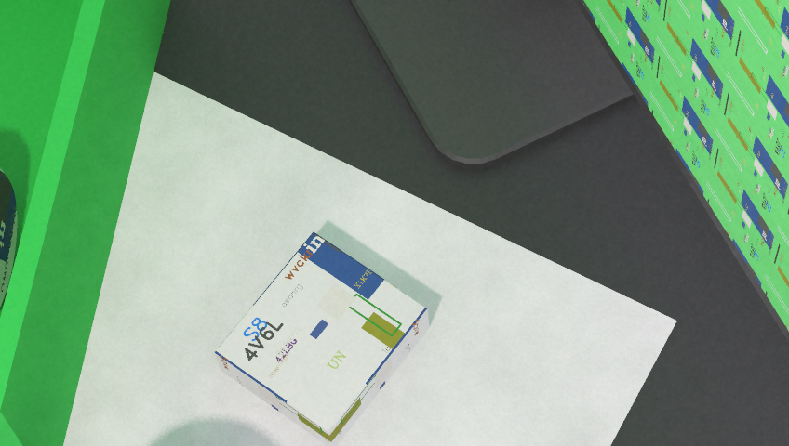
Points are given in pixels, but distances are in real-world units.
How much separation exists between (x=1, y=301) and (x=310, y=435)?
0.578 feet

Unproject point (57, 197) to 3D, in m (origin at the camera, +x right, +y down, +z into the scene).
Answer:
(-0.160, -0.012, 1.019)

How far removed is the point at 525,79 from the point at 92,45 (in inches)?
9.52

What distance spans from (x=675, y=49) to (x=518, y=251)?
20.4 cm

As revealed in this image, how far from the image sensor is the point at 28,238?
1007mm

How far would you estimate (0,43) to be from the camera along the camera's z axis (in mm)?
1187

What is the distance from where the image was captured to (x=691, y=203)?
1128mm

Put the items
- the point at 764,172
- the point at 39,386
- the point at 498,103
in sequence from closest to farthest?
the point at 764,172, the point at 39,386, the point at 498,103

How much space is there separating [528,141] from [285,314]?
6.47 inches

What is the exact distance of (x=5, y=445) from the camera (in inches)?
40.18

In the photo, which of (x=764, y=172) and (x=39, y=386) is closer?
(x=764, y=172)

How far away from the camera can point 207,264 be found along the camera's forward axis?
3.700 feet

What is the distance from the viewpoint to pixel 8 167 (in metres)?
1.154

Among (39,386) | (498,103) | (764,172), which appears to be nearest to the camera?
(764,172)

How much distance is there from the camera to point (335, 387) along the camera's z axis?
1065 millimetres

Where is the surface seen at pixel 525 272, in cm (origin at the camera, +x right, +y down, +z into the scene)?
(6.8, 2.6, 111.6)

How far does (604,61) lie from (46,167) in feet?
1.032

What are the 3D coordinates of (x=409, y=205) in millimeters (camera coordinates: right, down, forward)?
(8, -9, 1136)

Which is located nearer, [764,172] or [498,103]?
[764,172]

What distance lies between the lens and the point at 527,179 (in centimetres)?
113.9

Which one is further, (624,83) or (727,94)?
(624,83)

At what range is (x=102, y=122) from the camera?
1085mm

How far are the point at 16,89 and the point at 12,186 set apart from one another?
59 millimetres
